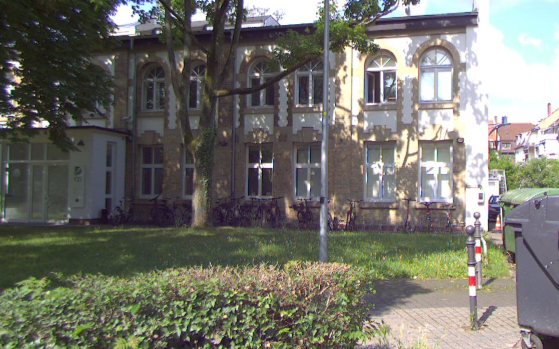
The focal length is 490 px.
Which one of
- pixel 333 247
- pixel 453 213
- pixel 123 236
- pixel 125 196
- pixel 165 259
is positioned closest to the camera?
pixel 165 259

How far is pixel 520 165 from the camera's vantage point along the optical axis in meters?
73.6

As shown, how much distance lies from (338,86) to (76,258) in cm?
1335

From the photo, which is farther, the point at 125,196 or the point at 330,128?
the point at 125,196

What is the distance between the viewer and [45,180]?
72.1 feet

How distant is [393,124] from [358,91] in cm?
185

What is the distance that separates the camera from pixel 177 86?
22.1 metres

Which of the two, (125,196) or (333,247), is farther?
(125,196)

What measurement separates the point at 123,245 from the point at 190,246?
1.39 meters

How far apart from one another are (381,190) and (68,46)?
11.9 meters

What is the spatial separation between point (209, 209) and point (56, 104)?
507 cm

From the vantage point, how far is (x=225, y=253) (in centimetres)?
886

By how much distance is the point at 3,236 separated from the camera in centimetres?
1111

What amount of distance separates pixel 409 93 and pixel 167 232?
10817 mm

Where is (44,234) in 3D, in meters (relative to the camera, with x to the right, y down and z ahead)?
(-5.42, 1.35, 12.24)

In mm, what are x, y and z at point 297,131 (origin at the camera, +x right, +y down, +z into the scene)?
(769, -1692, 20166)

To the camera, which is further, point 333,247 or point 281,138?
point 281,138

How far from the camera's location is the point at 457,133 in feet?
59.0

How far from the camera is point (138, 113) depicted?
22.4m

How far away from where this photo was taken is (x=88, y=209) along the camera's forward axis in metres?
21.0

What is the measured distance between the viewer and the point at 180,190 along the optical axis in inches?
863

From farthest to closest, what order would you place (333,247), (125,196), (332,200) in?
(125,196), (332,200), (333,247)

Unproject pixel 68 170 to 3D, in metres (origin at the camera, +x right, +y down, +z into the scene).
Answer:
(-9.51, -0.16, 23.86)
